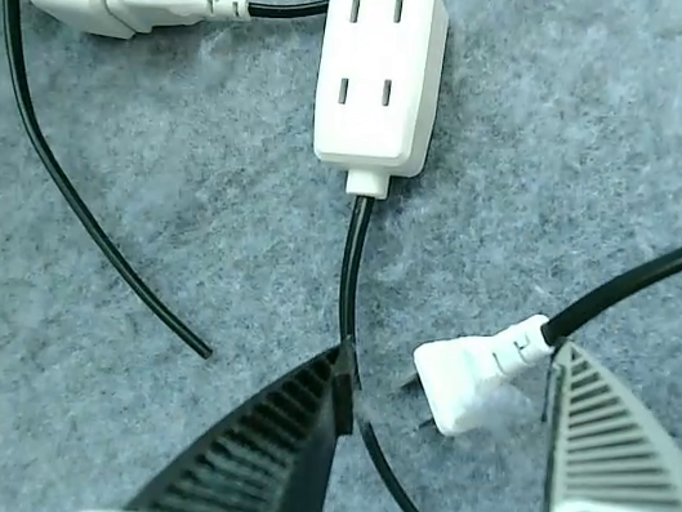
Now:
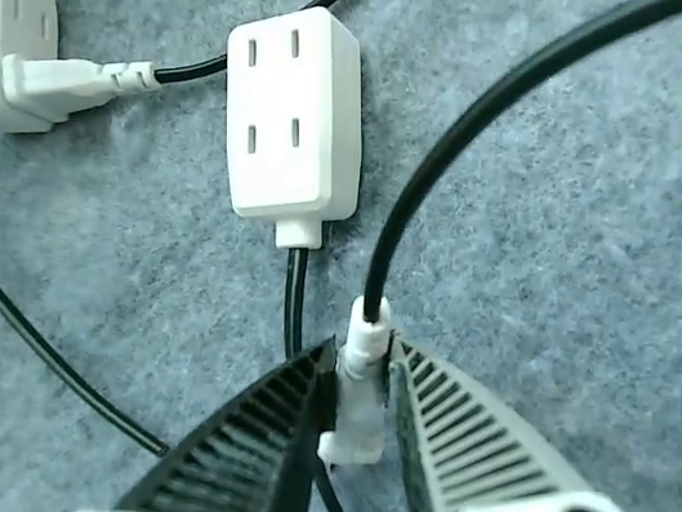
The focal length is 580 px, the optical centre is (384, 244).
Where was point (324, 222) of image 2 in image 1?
[391, 177]
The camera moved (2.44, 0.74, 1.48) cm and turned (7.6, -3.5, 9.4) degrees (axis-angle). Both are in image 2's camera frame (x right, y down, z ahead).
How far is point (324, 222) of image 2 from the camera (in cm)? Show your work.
Match in image 1: (391, 177)
Lens distortion: small
With the camera's turn undone = (391, 177) rotated by (-7.6, 3.5, -9.4) degrees = (422, 251)
Parallax in x = 422 - 324 = 98 px
Pixels from centre = 422 - 384 = 38 px
Depth = (focal length * move right - pixels from centre * move ahead) / parallax = (580 * 2.44 - 38 * 1.48) / 98 = (1415.2 - 56.24) / 98 = 1358.96 / 98 = 13.9 cm
